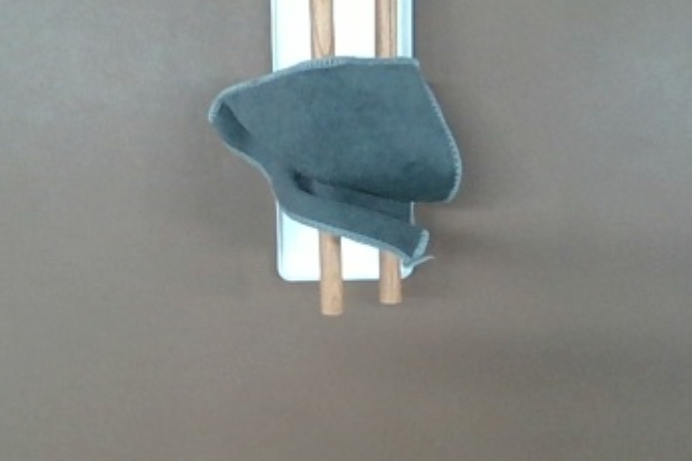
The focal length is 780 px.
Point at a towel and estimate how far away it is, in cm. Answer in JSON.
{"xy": [348, 135], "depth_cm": 47.2}
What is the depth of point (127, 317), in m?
0.623
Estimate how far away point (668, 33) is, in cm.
59.3
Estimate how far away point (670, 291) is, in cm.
62.2
